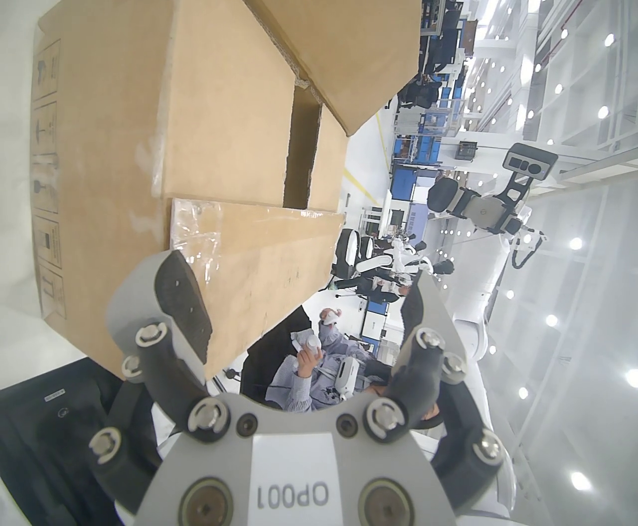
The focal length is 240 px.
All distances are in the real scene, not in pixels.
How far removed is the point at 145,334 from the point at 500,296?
26.760 ft

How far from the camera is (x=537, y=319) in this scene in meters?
5.070

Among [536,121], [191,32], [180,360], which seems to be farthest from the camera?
[536,121]

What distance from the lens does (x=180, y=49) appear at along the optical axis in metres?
0.100

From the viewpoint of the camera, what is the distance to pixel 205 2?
10.3 centimetres

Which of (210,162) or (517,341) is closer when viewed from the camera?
(210,162)

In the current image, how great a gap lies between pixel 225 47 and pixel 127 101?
2.35 inches

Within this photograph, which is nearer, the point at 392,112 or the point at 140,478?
the point at 140,478

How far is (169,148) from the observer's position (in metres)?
0.107

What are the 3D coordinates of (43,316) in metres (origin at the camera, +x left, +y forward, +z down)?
(0.194, 0.164, 0.042)

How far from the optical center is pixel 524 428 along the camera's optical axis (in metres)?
5.062

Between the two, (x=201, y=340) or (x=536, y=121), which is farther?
(x=536, y=121)

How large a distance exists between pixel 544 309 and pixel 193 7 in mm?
7359

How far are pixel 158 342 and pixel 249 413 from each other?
3.7 centimetres

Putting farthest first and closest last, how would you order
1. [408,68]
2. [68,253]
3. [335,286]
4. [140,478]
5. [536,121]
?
1. [536,121]
2. [335,286]
3. [408,68]
4. [68,253]
5. [140,478]

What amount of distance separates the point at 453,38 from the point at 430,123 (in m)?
2.944

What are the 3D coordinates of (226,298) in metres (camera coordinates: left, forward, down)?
(0.050, 0.155, 0.025)

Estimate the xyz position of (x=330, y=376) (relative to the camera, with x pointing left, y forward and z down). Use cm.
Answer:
(-11.8, 101.9, 50.2)

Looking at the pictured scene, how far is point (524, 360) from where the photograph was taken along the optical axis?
521.2cm

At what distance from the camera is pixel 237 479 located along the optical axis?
0.051 m

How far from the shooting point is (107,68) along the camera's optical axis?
0.104 m

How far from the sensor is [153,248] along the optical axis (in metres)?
0.109

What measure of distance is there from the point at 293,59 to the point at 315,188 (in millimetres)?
130
